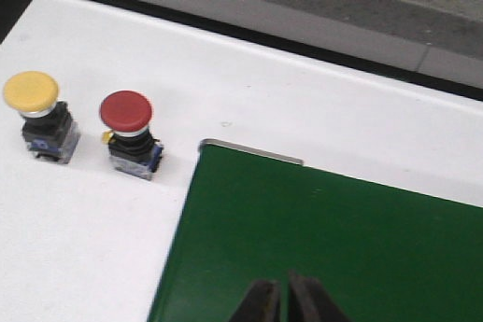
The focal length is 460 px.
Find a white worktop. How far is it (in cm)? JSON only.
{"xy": [65, 270], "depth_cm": 35.5}
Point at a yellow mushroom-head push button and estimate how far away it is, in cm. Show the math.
Position in the image: (36, 102)
Edges: (22, 72), (64, 163)
Size in pixels = √((64 − 22)² + (163 − 72)²) = 100 px
Physical size ≈ 7.9 cm
Distance = focal length × physical size ÷ size in pixels = 460 × 7.9 ÷ 100 = 36.3 cm
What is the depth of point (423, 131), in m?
0.470
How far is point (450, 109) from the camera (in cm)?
48.9
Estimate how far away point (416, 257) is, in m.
0.326
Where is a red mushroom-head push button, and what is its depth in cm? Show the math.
Position in the image: (129, 125)
Edges: (99, 111), (152, 111)
Size in pixels = 152 − 99 = 53 px
Physical size ≈ 3.8 cm
Distance = focal length × physical size ÷ size in pixels = 460 × 3.8 ÷ 53 = 33.0 cm
